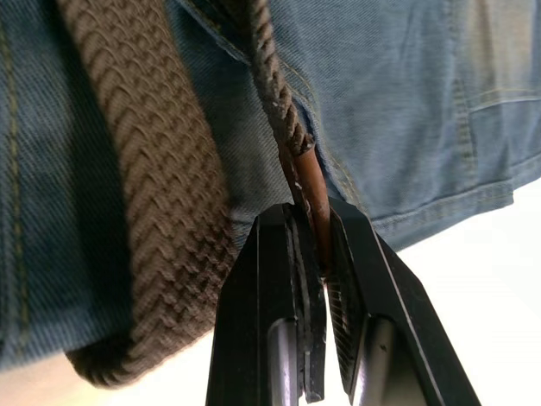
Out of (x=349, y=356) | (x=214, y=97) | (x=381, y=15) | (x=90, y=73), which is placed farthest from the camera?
(x=381, y=15)

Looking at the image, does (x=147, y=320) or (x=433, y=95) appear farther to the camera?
(x=433, y=95)

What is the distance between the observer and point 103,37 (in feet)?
0.29

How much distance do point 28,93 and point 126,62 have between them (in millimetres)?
25

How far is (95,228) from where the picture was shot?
0.09m

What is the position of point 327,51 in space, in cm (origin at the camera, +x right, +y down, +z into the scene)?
(2.7, -7.3, 16.3)

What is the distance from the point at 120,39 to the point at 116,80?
1.4cm

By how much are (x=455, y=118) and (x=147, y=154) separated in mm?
233

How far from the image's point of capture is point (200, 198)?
0.282 feet

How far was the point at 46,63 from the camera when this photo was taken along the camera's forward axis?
0.09m

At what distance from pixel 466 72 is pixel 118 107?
0.27 metres

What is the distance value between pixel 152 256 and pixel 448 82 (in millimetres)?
242

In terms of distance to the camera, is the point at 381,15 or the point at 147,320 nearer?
the point at 147,320

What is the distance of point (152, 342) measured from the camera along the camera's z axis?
0.251 feet

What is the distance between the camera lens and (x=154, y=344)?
7.7 cm

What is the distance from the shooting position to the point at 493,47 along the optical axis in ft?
0.95

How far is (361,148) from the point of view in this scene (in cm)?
17.8

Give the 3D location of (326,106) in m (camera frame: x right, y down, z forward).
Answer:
(0.027, -0.046, 0.161)

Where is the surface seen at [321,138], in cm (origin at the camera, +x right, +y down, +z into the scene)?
(2.3, -2.9, 15.5)

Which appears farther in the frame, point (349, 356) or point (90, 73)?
point (90, 73)

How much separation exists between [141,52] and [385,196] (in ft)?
0.48

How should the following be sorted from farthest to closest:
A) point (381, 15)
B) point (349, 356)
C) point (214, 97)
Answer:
point (381, 15)
point (214, 97)
point (349, 356)

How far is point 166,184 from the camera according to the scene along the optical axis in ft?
0.27
